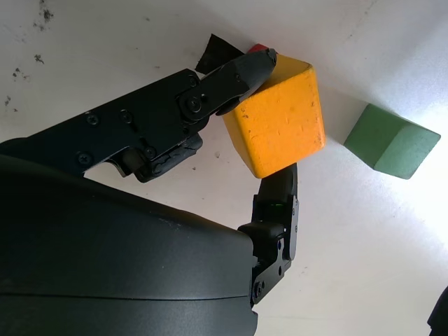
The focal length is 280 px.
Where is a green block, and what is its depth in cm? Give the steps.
Pixel: (389, 143)
Opposite edges: (378, 170), (402, 118)
Apparent size = sqrt((402 - 378)^2 + (170 - 118)^2) = 57 px
Real size ≈ 4.5 cm
Depth = focal length * real size / apparent size = 280 * 4.5 / 57 = 22.1 cm
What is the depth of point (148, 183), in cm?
24.8
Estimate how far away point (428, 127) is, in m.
0.281
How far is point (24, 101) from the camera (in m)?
0.195
